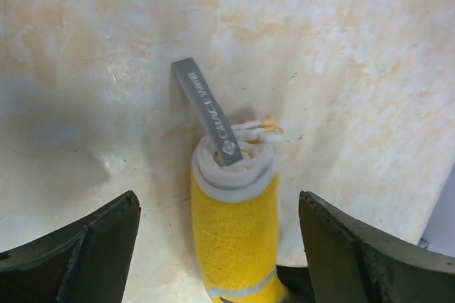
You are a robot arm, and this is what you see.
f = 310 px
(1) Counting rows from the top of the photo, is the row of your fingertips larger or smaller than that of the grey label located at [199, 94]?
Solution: larger
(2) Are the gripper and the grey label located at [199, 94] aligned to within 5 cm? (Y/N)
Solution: Y
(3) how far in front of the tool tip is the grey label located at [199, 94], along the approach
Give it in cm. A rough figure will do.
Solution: 5 cm
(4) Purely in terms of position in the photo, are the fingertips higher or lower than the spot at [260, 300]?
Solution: higher
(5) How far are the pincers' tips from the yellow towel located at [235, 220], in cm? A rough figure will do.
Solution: 2 cm
